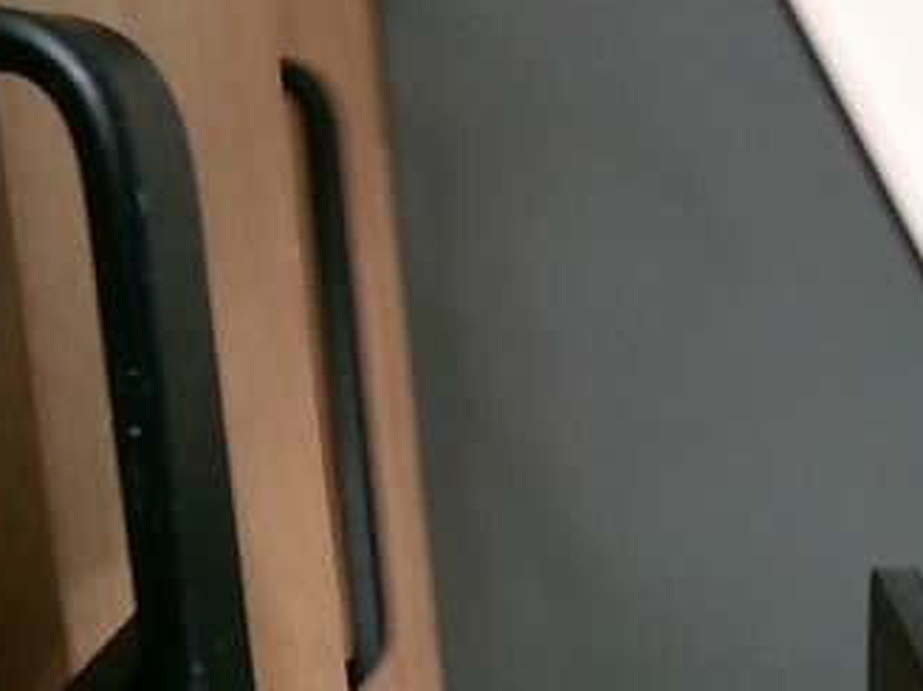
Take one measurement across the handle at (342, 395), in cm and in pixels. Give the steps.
Real size ≈ 15.7 cm
Edges: (306, 69), (372, 666)
Size in the image = √((372 − 306)² + (666 − 69)²) = 601 px
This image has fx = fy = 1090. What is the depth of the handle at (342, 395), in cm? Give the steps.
Depth = focal length × real size / size in the image = 1090 × 15.7 / 601 = 28.5 cm
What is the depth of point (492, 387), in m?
0.409
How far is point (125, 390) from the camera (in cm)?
11.8
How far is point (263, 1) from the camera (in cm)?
23.6
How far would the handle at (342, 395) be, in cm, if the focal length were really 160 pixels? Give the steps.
Depth = focal length × real size / size in the image = 160 × 15.7 / 601 = 4.2 cm
